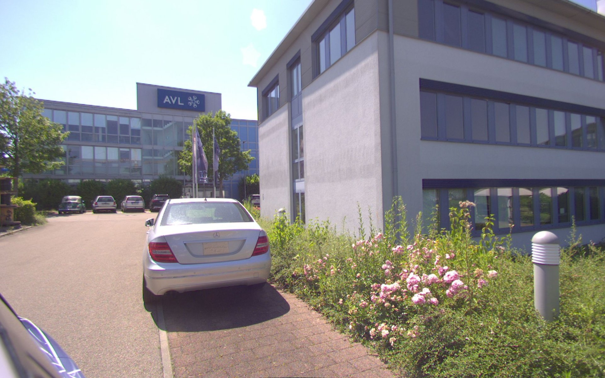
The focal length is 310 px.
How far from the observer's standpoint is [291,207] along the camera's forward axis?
16408 mm

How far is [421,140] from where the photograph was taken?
10057 mm

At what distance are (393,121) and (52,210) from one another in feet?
109

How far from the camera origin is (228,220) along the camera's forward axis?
4.60 m

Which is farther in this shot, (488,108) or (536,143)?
(536,143)

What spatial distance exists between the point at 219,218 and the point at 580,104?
16.8 metres

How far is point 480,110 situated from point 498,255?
16.8 feet

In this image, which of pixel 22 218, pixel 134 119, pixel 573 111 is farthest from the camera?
pixel 134 119

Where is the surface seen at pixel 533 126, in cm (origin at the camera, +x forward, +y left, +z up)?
(1264, -949, 239)

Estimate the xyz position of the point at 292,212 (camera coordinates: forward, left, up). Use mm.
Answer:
(16416, 263, -1226)

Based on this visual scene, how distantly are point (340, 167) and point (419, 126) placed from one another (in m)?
3.02

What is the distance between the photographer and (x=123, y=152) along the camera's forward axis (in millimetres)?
36797

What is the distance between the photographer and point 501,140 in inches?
471

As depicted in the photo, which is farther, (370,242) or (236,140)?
(236,140)

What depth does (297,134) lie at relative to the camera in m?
15.7

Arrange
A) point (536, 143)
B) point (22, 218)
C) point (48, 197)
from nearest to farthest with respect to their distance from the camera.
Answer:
point (536, 143) → point (22, 218) → point (48, 197)

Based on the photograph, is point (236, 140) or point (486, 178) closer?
point (486, 178)

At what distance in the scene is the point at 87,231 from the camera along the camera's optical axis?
14.8 meters

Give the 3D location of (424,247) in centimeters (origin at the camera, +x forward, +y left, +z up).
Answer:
(993, -402, -183)

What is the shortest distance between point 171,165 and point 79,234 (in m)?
28.5

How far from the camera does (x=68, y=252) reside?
888 centimetres

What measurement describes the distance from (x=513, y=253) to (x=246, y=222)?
11.2 metres

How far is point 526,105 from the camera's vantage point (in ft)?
41.3
